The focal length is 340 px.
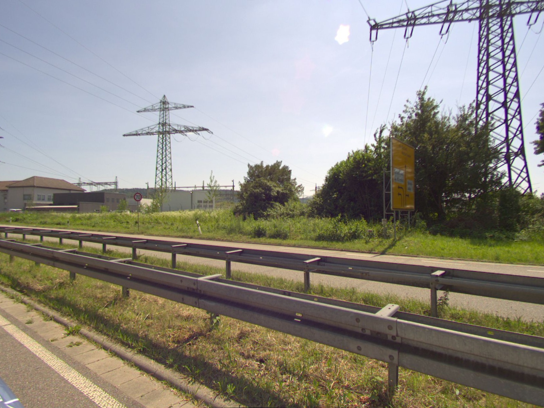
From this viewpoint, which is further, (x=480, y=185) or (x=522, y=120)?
(x=522, y=120)

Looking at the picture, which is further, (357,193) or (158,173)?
(158,173)

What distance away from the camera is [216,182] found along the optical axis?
37280 millimetres

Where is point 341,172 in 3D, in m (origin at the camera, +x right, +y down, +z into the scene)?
(5.22, -2.33, 25.91)

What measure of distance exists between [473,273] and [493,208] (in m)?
13.9

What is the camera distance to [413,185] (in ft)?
61.9

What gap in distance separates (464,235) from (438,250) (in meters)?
6.32

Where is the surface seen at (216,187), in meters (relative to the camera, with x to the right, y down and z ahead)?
(-6.29, -1.80, 37.93)

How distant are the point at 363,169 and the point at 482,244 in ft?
34.8

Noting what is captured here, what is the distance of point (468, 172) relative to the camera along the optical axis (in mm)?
20877

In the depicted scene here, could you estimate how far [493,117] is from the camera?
75.2 ft

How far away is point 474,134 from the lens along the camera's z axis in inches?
850

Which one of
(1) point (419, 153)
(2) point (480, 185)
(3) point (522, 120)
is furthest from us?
(3) point (522, 120)

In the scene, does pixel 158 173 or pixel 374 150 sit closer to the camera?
pixel 374 150

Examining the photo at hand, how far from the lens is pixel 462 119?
2266 centimetres

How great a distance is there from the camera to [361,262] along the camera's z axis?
38.2 ft

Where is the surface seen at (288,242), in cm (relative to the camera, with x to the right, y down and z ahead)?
(91, 206, 1875)

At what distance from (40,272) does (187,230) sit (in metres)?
18.4

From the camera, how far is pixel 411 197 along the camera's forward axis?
60.6ft

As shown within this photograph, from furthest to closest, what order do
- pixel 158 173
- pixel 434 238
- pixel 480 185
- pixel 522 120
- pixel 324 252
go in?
pixel 158 173 > pixel 522 120 > pixel 480 185 > pixel 434 238 > pixel 324 252

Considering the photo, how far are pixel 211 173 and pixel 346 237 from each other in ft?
75.6

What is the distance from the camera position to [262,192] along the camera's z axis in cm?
3036

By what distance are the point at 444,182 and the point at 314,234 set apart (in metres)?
10.7
